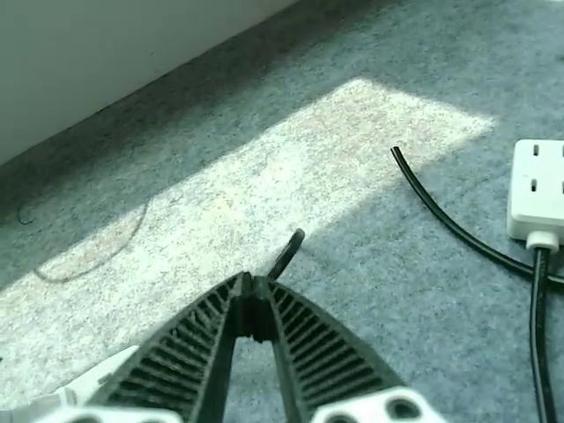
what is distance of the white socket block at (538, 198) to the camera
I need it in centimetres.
That's 17.1 centimetres.
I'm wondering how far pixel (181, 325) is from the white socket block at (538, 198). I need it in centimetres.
My estimate is 15.6 centimetres.
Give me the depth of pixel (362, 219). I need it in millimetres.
Around 216 millimetres.
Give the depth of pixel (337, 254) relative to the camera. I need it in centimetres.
Roughly 20.7 centimetres.
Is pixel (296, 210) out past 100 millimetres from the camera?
Yes
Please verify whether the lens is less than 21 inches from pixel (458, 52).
Yes
